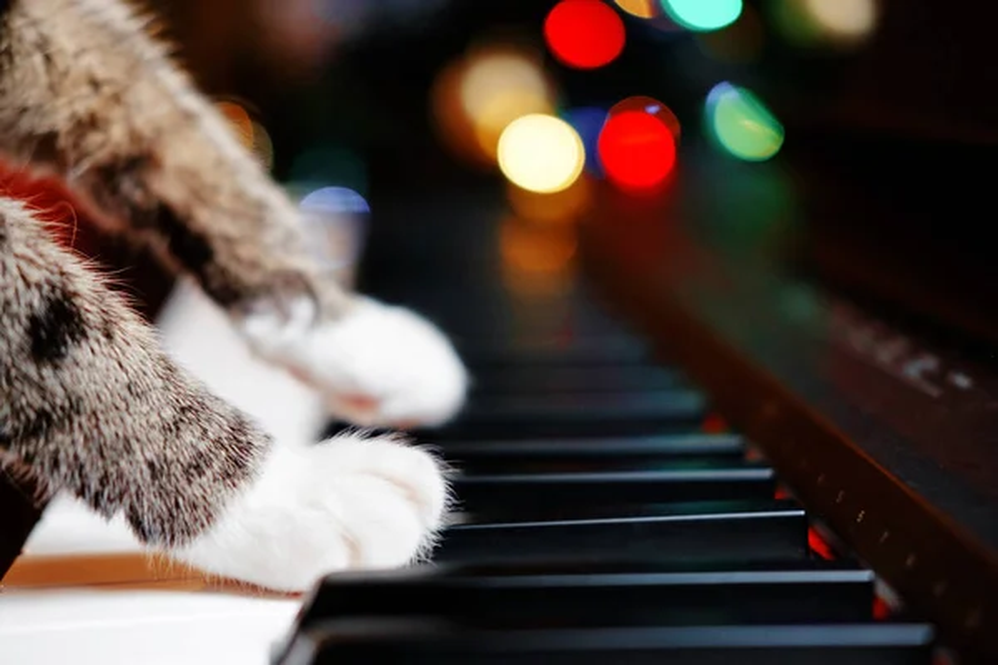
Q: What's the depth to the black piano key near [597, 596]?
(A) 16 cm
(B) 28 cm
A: B
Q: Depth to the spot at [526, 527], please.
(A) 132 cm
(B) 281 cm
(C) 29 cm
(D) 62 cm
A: C
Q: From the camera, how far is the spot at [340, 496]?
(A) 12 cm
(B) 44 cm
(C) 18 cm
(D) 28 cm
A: D
